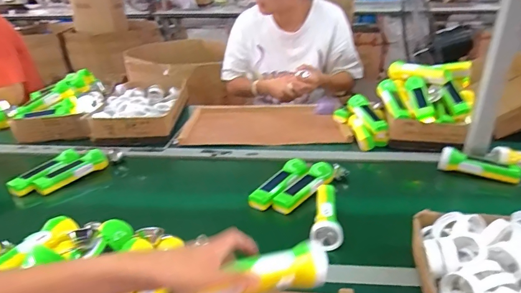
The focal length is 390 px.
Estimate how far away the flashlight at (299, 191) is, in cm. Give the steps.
Opposite edges: (274, 209), (332, 165)
Real size ≈ 15.9 cm
Size in pixels = √((332 - 274)² + (209 - 165)²) = 73 px
Depth = focal length · real size / size in pixels = 390 · 15.9 / 73 = 84.9 cm
